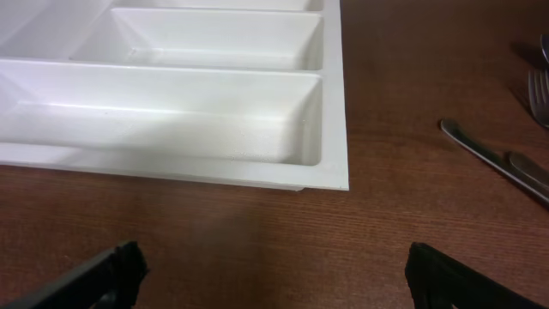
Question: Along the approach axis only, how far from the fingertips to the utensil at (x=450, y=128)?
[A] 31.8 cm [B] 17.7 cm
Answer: B

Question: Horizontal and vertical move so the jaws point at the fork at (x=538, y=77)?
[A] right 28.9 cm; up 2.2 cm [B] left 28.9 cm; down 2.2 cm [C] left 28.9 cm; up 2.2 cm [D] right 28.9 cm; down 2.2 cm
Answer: A

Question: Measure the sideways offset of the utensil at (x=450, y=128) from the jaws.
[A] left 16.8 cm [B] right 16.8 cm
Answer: B

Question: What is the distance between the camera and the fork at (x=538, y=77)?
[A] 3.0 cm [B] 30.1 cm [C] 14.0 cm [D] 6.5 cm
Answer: B

